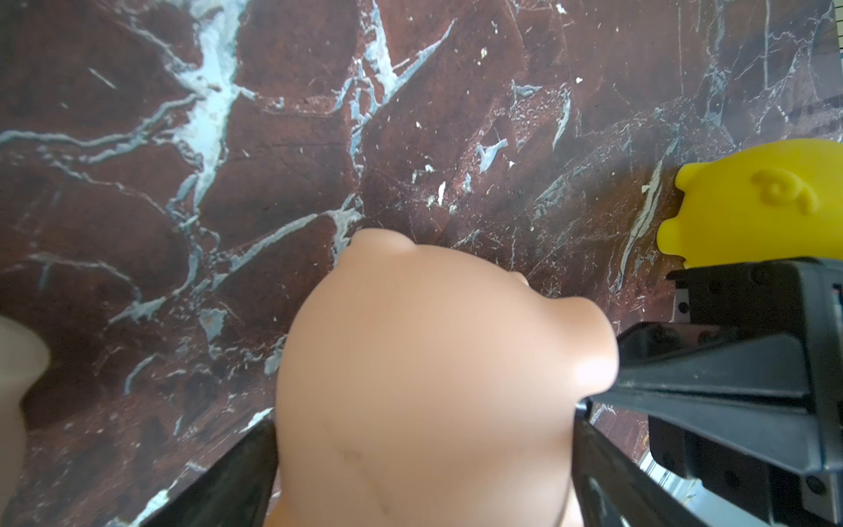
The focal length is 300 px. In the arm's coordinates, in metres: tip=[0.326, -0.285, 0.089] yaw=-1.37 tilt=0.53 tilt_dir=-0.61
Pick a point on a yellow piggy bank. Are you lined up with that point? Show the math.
Yellow piggy bank: at (762, 205)
Where the gripper would land: (368, 346)
Offset right in the picture ≈ 0.235 m
Offset up in the picture ≈ 0.074 m
Picture right, in the arm's axes = (cos(yaw), sin(yaw)) = (cos(-1.37), sin(-1.37)) = (0.199, -0.980)
Picture up, in the arm's axes = (-sin(yaw), cos(yaw)) = (0.980, 0.199)
Move = offset right × picture right + offset up × picture up = 0.235 × (0.199, -0.980) + 0.074 × (0.980, 0.199) = (0.119, -0.216) m
Goal = tip + move = (0.326, -0.285) + (0.119, -0.216) = (0.445, -0.501) m
Distance to move = √(0.119² + (-0.216)²) = 0.247 m
Lined up (within 0.02 m)? 0.247 ≥ 0.02, so no
